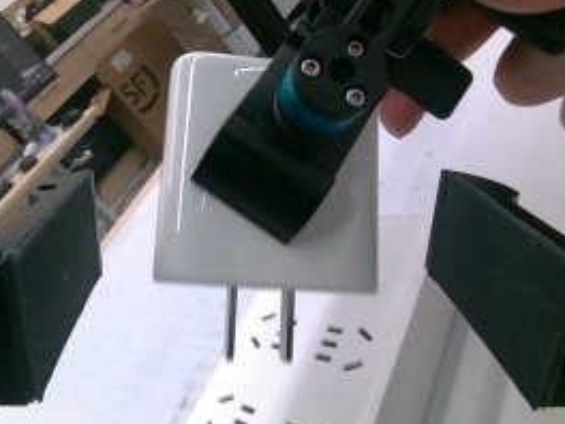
The charger seen at [212, 243] vs the spot at pixel [135, 116], which is nearer the lens? Use a full sentence.
Between the charger seen at [212, 243] and the spot at pixel [135, 116], the lens is nearest to the charger seen at [212, 243].
The spot at pixel [330, 159] vs the white power strip seen at [326, 388], which is nearer the lens? Use a full sentence.
Between the spot at pixel [330, 159] and the white power strip seen at [326, 388], the lens is nearest to the spot at pixel [330, 159].
The spot at pixel [386, 418] vs the spot at pixel [48, 328], which is nearer the lens? Use a full sentence.
Between the spot at pixel [386, 418] and the spot at pixel [48, 328], the lens is nearest to the spot at pixel [48, 328].
The spot at pixel [52, 43] vs the spot at pixel [341, 168], which is nearer the lens? Use a full sentence.
Between the spot at pixel [52, 43] and the spot at pixel [341, 168], the lens is nearest to the spot at pixel [341, 168].
